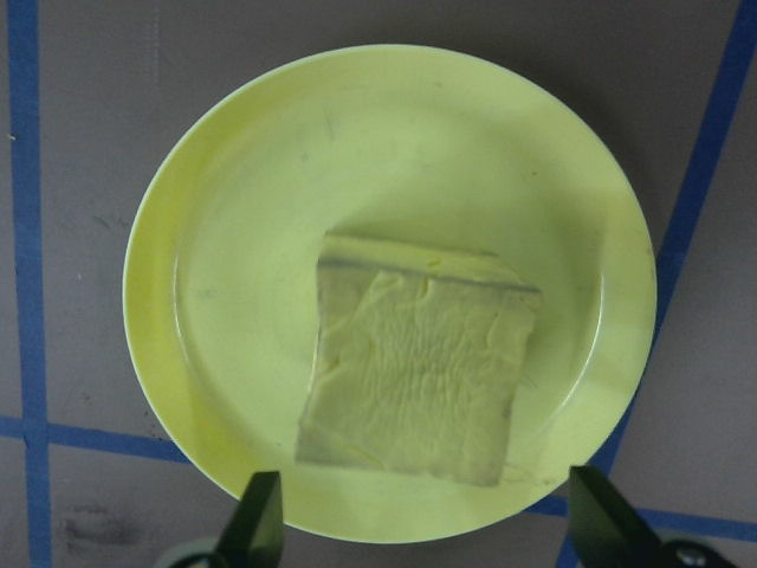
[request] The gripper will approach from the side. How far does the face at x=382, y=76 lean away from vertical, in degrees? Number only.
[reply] 49
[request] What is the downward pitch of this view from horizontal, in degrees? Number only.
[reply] 72
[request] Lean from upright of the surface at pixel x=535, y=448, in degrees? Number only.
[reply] 58
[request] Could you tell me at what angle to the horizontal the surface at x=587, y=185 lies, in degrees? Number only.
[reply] 40
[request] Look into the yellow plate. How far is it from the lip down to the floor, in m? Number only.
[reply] 0.017
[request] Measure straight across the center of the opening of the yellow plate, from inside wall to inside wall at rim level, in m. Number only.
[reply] 0.178
